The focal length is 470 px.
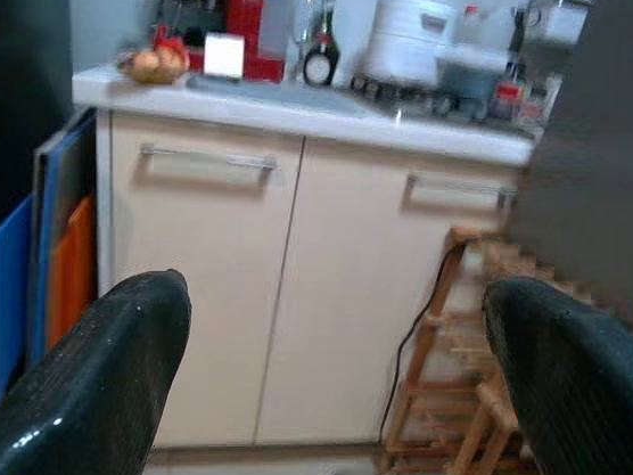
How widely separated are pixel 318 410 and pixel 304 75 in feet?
2.535

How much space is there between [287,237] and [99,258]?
0.312m

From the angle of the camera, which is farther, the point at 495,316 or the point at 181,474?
the point at 181,474

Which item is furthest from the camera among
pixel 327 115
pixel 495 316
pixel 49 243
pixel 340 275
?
pixel 340 275

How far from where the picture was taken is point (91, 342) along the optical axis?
0.216 feet

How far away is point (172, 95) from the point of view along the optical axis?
2.161 ft

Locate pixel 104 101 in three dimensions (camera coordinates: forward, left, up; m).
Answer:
(0.639, 0.298, 0.190)

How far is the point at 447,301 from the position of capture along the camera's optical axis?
3.000 feet

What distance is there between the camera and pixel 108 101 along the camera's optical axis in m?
0.641

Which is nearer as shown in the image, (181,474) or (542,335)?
(542,335)

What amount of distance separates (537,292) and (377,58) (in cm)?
105.3

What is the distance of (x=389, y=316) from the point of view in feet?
3.013

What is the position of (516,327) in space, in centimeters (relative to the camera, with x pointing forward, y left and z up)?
(9.0, -3.9, -1.7)

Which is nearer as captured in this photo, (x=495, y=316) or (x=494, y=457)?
(x=495, y=316)

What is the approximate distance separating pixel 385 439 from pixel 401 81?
0.817m

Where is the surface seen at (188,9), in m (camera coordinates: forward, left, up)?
(1.047, 0.292, 0.520)

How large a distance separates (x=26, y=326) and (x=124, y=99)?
0.356 metres

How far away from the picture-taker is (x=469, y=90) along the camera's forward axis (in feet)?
3.714

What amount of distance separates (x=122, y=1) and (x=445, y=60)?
744 millimetres

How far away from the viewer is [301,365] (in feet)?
3.035

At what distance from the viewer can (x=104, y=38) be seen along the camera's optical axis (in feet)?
3.491

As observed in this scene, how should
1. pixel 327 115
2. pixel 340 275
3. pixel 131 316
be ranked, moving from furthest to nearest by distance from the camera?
pixel 340 275 > pixel 327 115 > pixel 131 316

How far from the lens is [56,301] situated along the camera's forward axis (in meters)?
0.670
